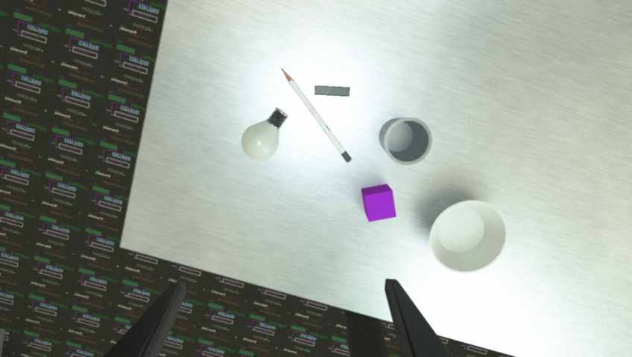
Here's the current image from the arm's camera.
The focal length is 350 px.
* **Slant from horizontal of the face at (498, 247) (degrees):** 58
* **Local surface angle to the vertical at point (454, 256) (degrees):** 34
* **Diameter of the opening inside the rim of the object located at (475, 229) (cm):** 7.9
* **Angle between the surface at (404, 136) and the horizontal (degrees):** 0
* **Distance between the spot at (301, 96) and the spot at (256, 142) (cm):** 6.9
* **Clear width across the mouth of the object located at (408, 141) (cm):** 3.9
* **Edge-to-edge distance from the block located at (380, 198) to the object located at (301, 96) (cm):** 3.4
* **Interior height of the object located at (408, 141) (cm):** 4.6
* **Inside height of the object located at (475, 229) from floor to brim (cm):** 2.1
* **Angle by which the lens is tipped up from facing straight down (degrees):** 13
